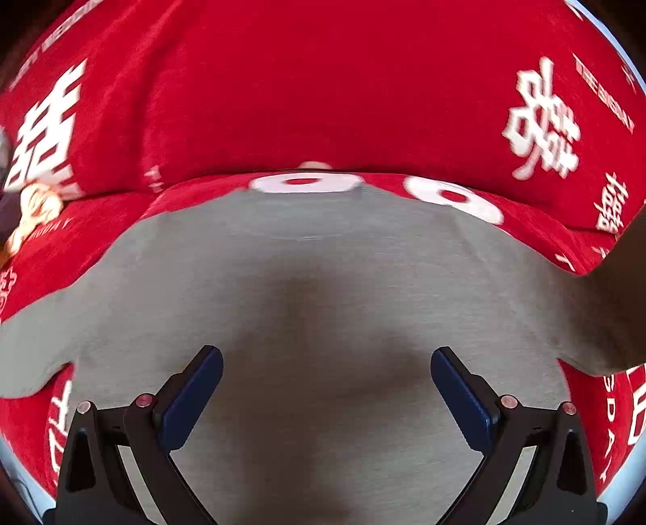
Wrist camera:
Give the depth of point 185,392 relative to the camera. 0.071 m
What depth would a depth sensor at the camera report for point 452,236? 0.220 m
What depth would a depth sensor at the camera report for the red sofa cover at 283,93? 0.211 m
